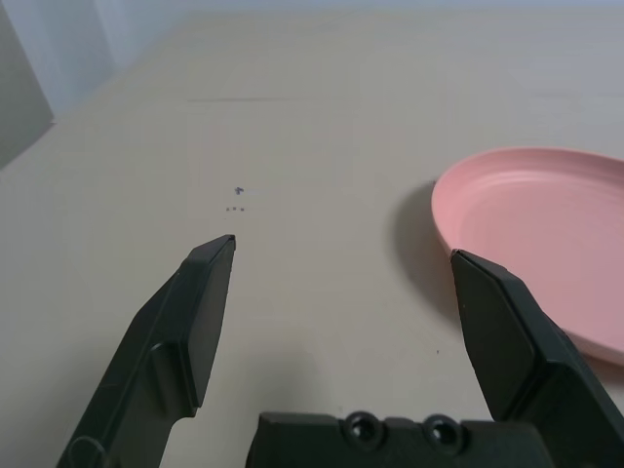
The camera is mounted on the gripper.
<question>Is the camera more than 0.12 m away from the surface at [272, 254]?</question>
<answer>yes</answer>
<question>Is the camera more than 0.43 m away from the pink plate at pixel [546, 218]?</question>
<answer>no</answer>
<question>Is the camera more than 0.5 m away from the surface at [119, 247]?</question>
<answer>no</answer>
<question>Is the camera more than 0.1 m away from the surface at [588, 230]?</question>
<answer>yes</answer>
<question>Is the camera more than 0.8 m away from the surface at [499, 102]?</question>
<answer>no</answer>
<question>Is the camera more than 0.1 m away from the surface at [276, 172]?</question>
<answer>yes</answer>
